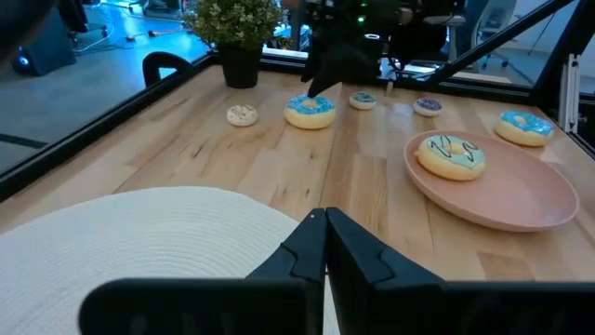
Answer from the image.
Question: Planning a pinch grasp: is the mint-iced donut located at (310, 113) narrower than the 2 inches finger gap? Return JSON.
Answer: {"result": false}

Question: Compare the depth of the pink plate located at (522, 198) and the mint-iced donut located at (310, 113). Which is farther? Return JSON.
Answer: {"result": "mint-iced donut"}

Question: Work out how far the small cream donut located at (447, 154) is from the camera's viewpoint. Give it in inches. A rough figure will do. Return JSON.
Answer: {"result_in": 14}

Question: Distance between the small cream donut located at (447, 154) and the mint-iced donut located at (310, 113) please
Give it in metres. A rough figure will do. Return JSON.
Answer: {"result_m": 0.20}

